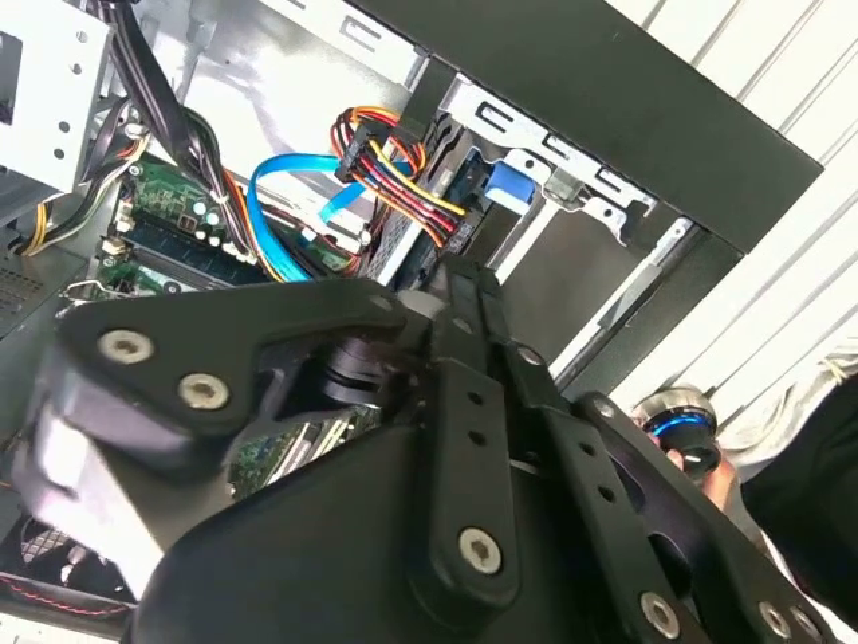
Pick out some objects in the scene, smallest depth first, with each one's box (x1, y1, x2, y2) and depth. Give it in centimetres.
- blue flat cable: [247, 153, 339, 282], 18.3 cm
- multicolored wire bundle: [331, 106, 465, 247], 19.3 cm
- blue flat cable: [319, 161, 410, 224], 28.4 cm
- green circuit board: [131, 158, 224, 233], 33.5 cm
- multicolored wire bundle: [17, 136, 150, 256], 33.7 cm
- green circuit board: [91, 258, 194, 301], 36.4 cm
- white cable: [719, 337, 858, 479], 74.4 cm

